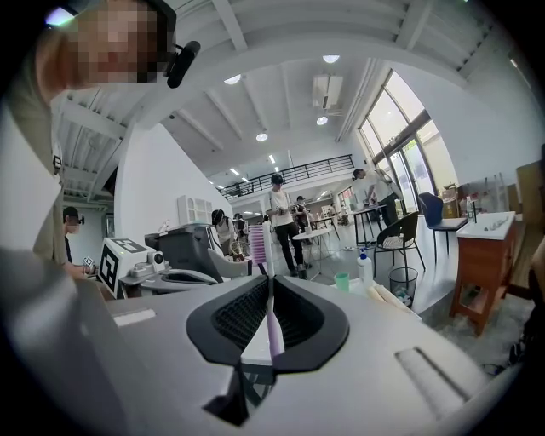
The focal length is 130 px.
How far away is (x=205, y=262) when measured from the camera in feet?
3.950

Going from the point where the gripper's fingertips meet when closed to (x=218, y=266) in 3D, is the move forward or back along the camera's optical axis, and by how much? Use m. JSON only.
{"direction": "forward", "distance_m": 0.857}

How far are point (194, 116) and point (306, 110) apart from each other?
5021mm

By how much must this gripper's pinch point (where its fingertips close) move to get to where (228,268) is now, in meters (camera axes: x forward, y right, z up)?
(0.836, -0.354, -0.390)

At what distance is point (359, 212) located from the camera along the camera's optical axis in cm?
225.2

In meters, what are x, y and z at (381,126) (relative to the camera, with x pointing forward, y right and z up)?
(3.504, 4.110, 3.327)

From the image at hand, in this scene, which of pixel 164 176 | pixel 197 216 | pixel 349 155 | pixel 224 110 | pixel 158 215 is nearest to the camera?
pixel 158 215

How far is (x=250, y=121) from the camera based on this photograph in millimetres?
5527

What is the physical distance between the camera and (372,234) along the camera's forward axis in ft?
8.315

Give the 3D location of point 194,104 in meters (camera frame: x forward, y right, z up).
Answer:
(3.652, -3.125, 4.275)

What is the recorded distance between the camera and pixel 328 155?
6.315 meters

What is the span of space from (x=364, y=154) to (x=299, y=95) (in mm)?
3845

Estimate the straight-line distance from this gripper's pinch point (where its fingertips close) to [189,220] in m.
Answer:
2.951

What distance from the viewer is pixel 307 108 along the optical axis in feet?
16.074

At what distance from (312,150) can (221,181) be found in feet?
19.152

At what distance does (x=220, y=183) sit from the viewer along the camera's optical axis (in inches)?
309.42

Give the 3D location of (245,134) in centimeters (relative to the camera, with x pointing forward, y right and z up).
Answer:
(632.9, -156.0, 433.2)

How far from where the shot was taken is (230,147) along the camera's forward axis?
6.608 metres

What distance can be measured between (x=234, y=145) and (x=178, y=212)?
563.1cm

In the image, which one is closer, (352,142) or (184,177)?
(184,177)

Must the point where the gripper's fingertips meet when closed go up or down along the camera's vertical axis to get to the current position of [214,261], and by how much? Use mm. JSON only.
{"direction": "down", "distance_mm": 348}

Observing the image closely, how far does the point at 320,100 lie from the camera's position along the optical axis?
3.695 meters

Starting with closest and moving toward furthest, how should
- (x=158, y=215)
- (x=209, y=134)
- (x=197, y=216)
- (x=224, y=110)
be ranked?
(x=158, y=215) → (x=197, y=216) → (x=224, y=110) → (x=209, y=134)

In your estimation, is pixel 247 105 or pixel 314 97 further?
pixel 247 105

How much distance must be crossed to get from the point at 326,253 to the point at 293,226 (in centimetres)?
114.9

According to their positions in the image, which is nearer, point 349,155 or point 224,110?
point 224,110

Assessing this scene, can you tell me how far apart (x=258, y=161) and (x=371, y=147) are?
594.0 centimetres
